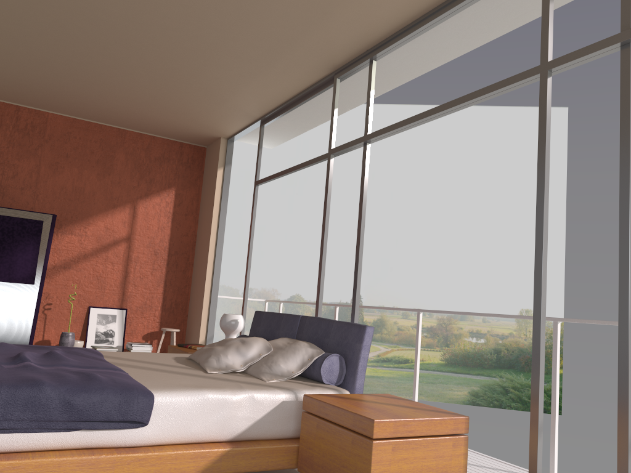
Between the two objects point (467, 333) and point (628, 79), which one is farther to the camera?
point (467, 333)

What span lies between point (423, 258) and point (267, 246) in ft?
22.6

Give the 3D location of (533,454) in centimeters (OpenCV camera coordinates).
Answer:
(107, 107, 268)

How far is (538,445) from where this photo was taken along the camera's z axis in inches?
105

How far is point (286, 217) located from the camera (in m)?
24.5

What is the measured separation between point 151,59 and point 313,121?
1991 mm

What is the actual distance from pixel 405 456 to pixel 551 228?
2230cm

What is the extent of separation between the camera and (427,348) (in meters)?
22.7

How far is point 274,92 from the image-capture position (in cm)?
555

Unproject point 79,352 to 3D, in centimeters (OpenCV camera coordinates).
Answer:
(-157, 77, 363)

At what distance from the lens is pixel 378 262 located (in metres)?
23.6

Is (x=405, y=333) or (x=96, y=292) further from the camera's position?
(x=405, y=333)

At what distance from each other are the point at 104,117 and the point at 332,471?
18.6 ft

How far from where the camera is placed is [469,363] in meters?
22.3

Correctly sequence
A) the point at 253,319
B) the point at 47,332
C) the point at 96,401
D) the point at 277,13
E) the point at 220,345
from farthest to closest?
the point at 47,332 → the point at 253,319 → the point at 277,13 → the point at 220,345 → the point at 96,401

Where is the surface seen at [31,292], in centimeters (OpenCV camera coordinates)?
(-316, 63, 609)

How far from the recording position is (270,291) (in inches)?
950

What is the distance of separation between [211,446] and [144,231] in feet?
16.3

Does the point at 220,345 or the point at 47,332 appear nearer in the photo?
the point at 220,345

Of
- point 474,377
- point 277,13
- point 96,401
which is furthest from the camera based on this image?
point 474,377

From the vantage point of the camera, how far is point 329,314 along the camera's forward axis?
23.6m

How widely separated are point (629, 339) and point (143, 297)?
19.6ft

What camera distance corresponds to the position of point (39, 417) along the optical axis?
2301mm
